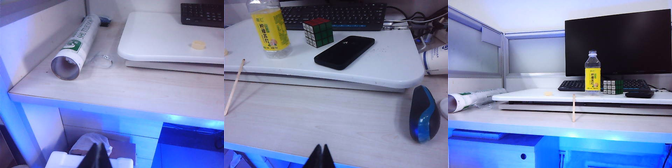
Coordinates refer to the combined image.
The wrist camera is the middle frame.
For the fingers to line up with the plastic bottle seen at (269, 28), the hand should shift fifteen centimetres left.
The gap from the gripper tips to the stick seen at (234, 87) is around thirty-six centimetres.
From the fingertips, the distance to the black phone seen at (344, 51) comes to thirty centimetres.
